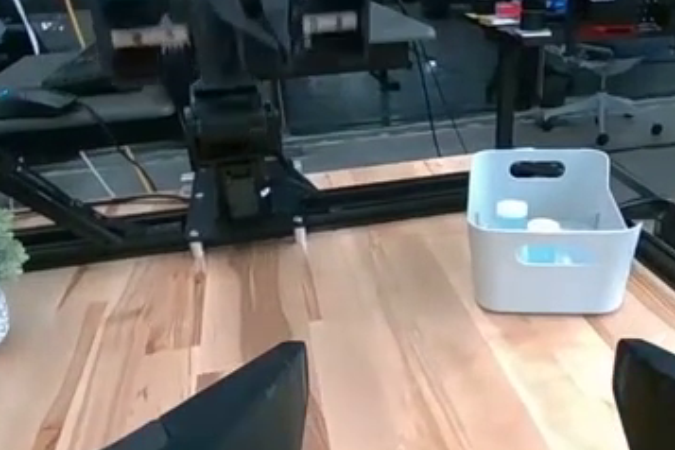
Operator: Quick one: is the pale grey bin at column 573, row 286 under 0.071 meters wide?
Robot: no
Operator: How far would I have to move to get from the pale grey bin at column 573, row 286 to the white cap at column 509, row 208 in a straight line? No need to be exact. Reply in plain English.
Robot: That's roughly 0.10 meters.
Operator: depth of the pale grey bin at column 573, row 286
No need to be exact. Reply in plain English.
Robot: 0.50 meters.
